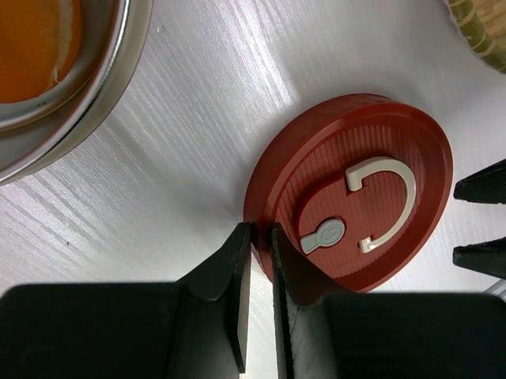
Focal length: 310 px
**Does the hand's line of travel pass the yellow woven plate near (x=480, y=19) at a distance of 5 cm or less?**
no

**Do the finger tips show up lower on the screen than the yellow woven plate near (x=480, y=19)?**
yes

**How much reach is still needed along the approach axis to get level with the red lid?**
1.7 cm

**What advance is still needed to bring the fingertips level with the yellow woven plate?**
5.9 cm

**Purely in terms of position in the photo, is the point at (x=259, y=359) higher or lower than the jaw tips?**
lower

